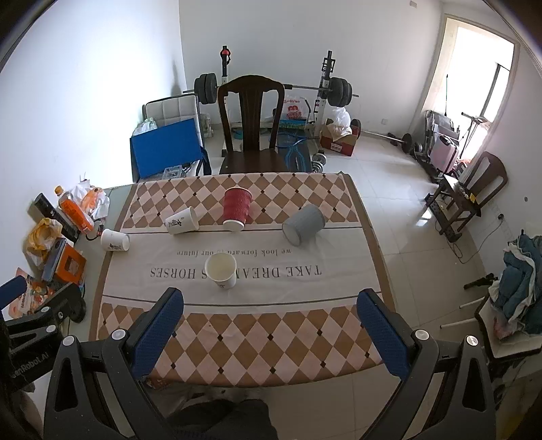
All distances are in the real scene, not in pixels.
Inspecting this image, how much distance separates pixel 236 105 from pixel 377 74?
1748mm

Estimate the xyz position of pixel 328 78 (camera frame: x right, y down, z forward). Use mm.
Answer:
(586, -1498, 1600)

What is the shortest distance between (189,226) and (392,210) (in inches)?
69.47

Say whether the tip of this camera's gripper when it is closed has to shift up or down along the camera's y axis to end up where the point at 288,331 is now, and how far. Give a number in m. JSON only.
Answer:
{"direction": "down", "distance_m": 0.209}

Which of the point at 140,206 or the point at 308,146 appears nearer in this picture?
the point at 140,206

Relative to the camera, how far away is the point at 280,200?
697 millimetres

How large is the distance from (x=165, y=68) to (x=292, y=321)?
6.767 ft

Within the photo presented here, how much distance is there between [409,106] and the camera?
1998 millimetres

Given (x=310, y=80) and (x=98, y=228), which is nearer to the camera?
(x=98, y=228)

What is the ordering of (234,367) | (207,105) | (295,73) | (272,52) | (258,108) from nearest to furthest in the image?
(234,367) → (258,108) → (272,52) → (295,73) → (207,105)

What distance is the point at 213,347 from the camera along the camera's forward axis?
0.431 m

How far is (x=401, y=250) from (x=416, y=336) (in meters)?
1.686

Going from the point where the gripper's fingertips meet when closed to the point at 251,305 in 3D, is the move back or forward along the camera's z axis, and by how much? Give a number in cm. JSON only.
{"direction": "forward", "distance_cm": 36.8}

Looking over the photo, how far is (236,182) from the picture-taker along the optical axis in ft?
2.423

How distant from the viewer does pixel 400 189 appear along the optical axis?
1857 millimetres

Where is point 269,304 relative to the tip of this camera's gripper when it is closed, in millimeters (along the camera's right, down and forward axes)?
(0, 149, 373)

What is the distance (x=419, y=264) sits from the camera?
1353 mm

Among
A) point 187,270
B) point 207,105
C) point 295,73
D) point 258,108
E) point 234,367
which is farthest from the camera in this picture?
point 207,105

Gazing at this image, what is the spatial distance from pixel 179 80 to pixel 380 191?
235.9cm

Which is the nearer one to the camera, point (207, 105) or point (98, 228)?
point (98, 228)

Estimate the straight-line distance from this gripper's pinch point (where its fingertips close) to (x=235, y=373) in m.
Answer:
0.406

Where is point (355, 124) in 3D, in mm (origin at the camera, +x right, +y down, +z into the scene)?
(1003, -1228, 2062)

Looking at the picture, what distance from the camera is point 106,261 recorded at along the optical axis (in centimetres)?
53.4

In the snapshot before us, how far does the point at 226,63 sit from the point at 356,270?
200.4cm

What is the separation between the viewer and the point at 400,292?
4.003 feet

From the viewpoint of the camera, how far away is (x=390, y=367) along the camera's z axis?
0.224 feet

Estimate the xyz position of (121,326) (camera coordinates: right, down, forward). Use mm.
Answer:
(-407, 268, 427)
